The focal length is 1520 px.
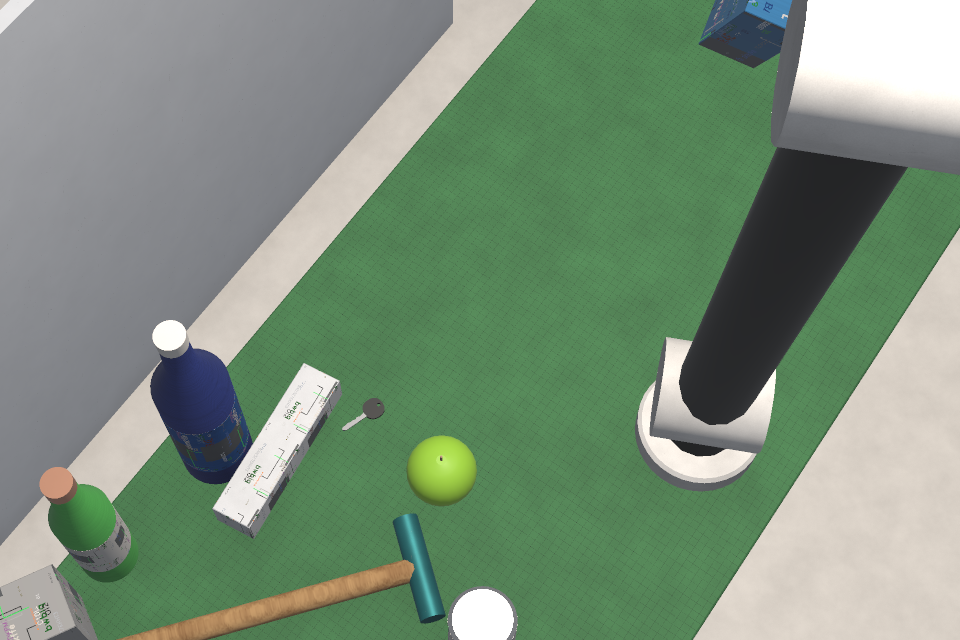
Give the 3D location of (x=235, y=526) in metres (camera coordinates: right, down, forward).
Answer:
(-0.254, 0.214, 1.580)

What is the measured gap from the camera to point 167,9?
1.79 metres

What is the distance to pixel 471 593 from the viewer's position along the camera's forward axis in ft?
4.74

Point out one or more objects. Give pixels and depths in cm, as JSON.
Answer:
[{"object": "box", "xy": [278, 451], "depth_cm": 158.8}, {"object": "key", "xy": [368, 412], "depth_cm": 164.7}]

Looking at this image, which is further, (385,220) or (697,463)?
(385,220)

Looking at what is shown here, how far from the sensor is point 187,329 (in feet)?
7.72

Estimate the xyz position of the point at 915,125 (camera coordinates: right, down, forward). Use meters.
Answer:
(0.234, -0.104, 0.816)

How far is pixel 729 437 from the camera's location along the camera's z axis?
151.1cm

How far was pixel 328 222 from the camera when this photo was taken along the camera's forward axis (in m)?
2.44

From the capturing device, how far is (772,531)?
7.317 feet

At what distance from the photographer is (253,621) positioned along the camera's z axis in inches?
60.31

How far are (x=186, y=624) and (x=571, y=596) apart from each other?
0.39 m

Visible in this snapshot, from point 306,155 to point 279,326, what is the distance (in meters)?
0.73

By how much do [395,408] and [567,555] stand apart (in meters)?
0.24

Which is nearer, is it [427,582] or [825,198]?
[825,198]

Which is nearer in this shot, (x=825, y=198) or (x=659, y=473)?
(x=825, y=198)

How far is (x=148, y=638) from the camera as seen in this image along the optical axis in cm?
151.9

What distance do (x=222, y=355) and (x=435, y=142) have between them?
0.69 meters
